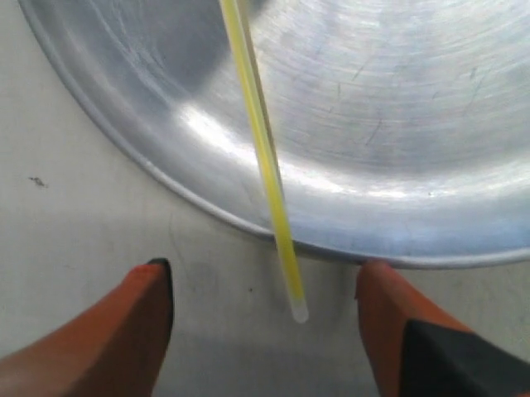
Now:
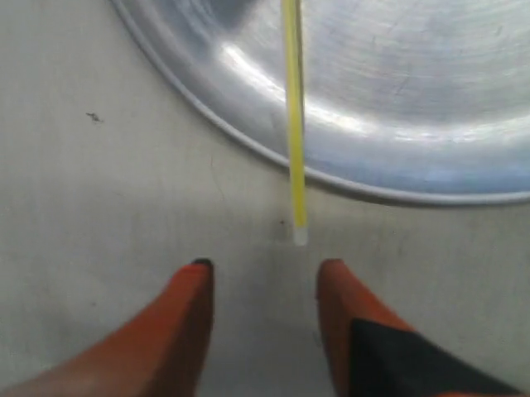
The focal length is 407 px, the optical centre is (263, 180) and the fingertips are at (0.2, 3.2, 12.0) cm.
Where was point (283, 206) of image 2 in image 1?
[251, 273]
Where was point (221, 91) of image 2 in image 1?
[181, 154]
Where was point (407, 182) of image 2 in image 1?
[382, 244]
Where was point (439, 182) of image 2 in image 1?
[417, 243]
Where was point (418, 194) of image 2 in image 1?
[396, 257]
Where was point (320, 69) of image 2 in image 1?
[282, 119]
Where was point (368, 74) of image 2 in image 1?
[334, 124]
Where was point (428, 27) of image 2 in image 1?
[397, 71]
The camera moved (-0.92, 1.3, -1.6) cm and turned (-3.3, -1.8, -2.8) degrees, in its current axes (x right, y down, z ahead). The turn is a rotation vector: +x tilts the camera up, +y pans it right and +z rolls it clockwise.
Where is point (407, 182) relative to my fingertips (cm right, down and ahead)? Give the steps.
Match in image 1: (382, 244)
Lens distortion: small
With the camera's turn undone = (382, 244) rotated by (3.3, 1.8, 2.8) degrees = (392, 227)
Parallax in y = 227 - 182 = 45 px
Pixels from centre = 227 - 180 = 47 px
Depth = (focal length * move down - pixels from centre * move ahead) / parallax = (407 * 1.3 - 47 * (-1.6)) / 45 = (529.1 - (-75.2)) / 45 = 604.3 / 45 = 13.4 cm
Right of the camera = (x - centre x) * depth / focal length = (407 - 263) * 13.4 / 407 = 4.7 cm
Down from the camera = (y - centre y) * depth / focal length = (182 - 180) * 13.4 / 407 = 0.1 cm
Offset = (right, down, depth) - fingertips = (4.7, 0.1, 13.4) - (0.2, 3.2, 12.0) = (4.5, -3.1, 1.4) cm
Between the fingers? no
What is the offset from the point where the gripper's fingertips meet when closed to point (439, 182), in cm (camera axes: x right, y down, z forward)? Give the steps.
Match in image 1: (417, 243)
Lens distortion: small
With the camera's turn undone = (417, 243) rotated by (3.3, 1.8, 2.8) degrees = (428, 228)
Parallax in y = 228 - 182 = 46 px
Pixels from centre = 228 - 180 = 48 px
Depth = (focal length * move down - pixels from centre * move ahead) / parallax = (407 * 1.3 - 48 * (-1.6)) / 46 = (529.1 - (-76.8)) / 46 = 605.9 / 46 = 13.2 cm
Right of the camera = (x - centre x) * depth / focal length = (439 - 263) * 13.2 / 407 = 5.7 cm
Down from the camera = (y - centre y) * depth / focal length = (182 - 180) * 13.2 / 407 = 0.1 cm
Offset = (right, down, depth) - fingertips = (5.7, 0.1, 13.2) - (0.2, 3.2, 12.0) = (5.5, -3.1, 1.2) cm
Between the fingers? no
